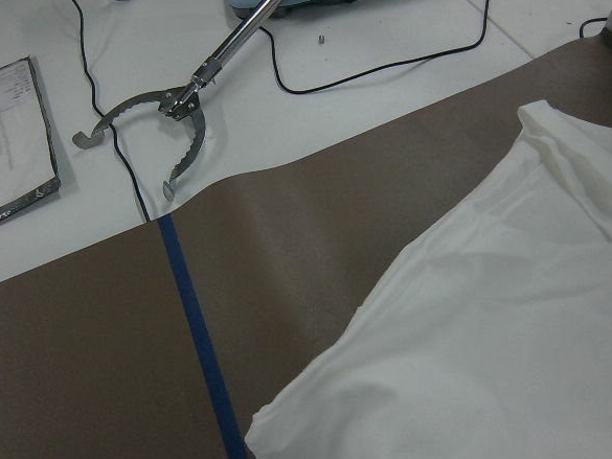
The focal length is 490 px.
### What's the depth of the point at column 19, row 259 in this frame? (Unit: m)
0.476 m

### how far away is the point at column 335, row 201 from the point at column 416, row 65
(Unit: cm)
29.1 cm

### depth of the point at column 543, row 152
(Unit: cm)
32.5 cm

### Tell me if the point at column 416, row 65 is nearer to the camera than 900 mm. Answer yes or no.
yes

